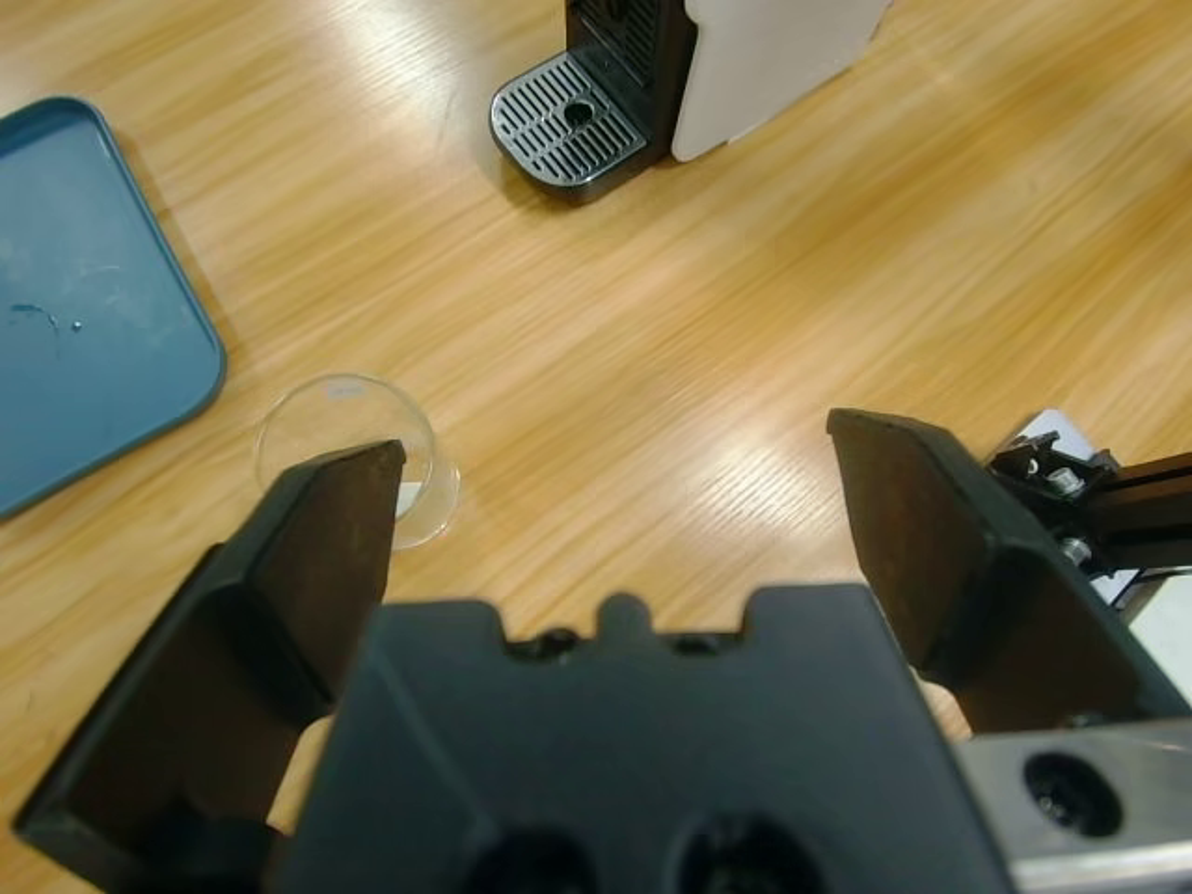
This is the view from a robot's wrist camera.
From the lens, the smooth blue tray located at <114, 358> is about 31 centimetres away.
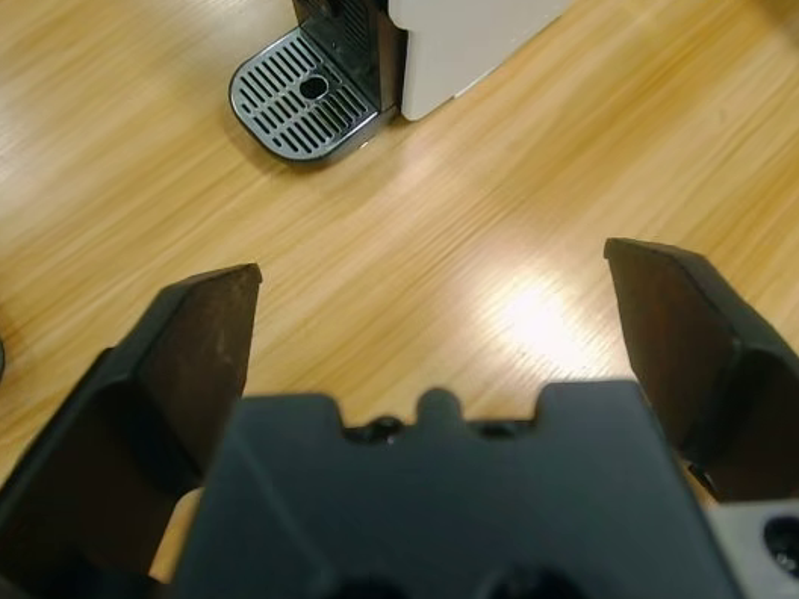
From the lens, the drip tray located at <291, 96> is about 30 centimetres away.
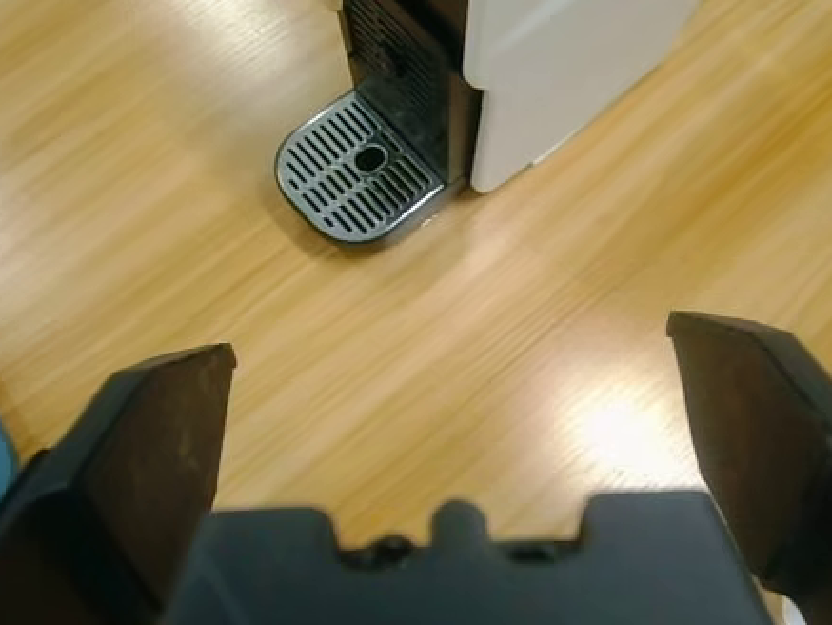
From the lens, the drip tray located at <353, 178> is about 32 centimetres away.
